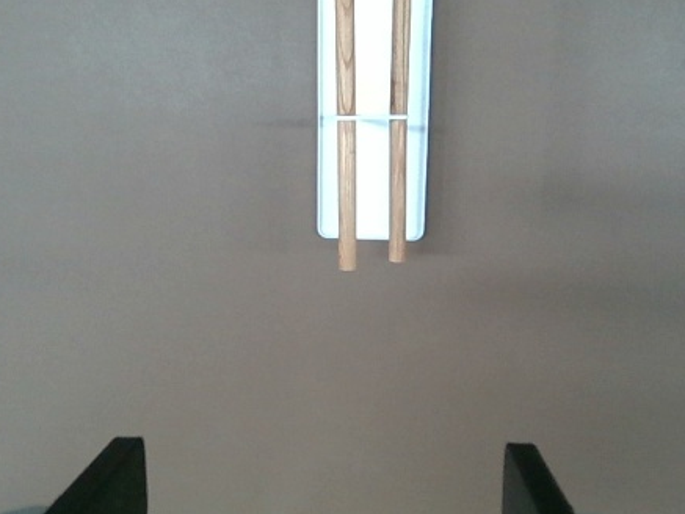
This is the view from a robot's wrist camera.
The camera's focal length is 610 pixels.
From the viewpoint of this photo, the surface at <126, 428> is 27.2 inches away.
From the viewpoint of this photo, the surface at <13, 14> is 23.5 inches away.
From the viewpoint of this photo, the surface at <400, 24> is 18.4 inches away.
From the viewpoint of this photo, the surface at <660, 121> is 22.2 inches away.
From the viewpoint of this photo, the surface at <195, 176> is 24.3 inches away.
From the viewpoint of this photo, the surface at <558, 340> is 24.5 inches away.
